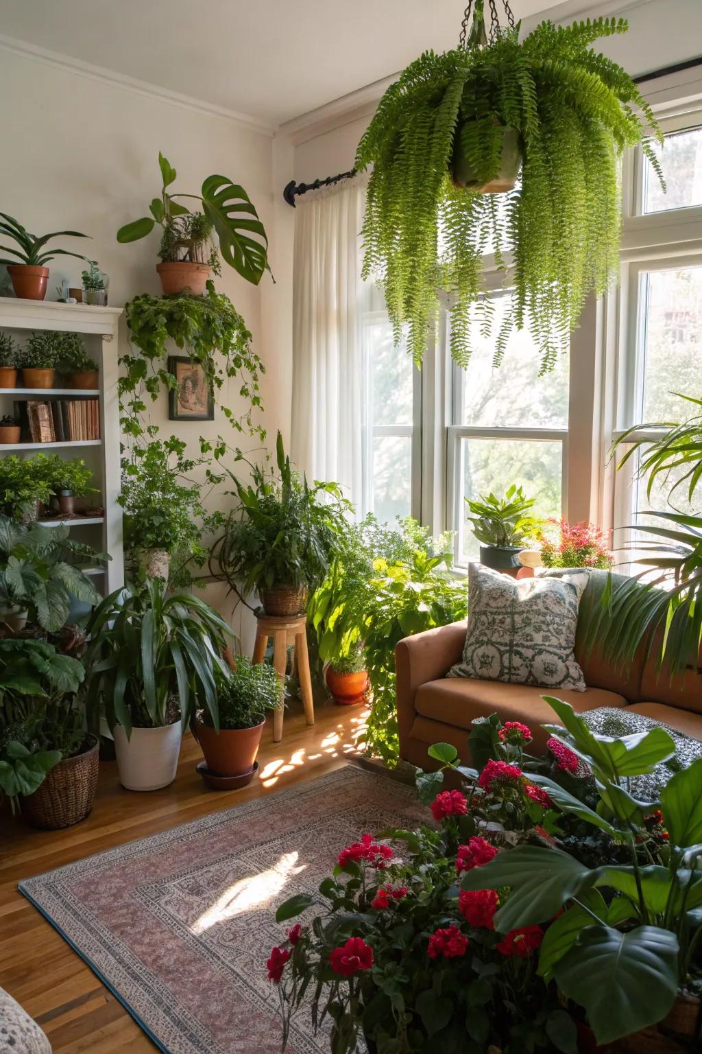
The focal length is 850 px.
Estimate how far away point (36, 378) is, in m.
3.531
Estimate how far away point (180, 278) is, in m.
4.012
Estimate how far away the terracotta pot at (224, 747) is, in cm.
337.3
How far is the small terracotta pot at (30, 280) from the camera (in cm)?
346.9
